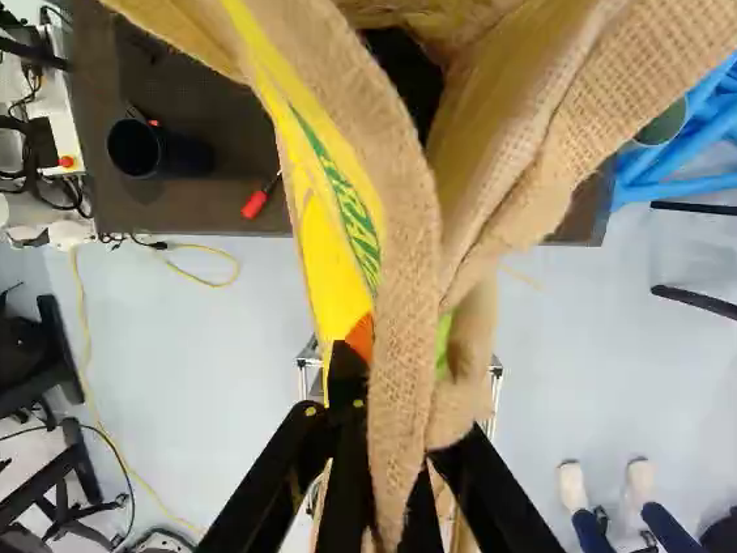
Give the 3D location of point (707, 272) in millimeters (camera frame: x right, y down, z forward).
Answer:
(1415, -16, 1233)

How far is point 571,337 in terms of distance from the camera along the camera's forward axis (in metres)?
1.36

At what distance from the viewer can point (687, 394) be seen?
1364mm

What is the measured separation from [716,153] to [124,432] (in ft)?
9.88

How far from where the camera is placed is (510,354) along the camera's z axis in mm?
1407

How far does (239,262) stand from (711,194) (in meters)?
1.95

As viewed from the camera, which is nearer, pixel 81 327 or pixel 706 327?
pixel 706 327

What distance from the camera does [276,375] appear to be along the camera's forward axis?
1.55 metres

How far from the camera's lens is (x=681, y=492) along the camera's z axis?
1.48 m

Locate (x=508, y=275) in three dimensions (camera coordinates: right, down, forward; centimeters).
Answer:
(59.7, -0.6, 131.0)

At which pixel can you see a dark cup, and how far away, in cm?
[139, 149], 53.2 cm

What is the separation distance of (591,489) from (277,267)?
1.91 meters

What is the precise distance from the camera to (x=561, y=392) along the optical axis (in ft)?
4.68

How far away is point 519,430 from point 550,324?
0.56 metres

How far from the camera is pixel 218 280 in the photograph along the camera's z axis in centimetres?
145.8

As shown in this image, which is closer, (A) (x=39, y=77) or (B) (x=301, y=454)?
(B) (x=301, y=454)

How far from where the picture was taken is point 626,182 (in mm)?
1062

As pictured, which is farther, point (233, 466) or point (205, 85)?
point (233, 466)
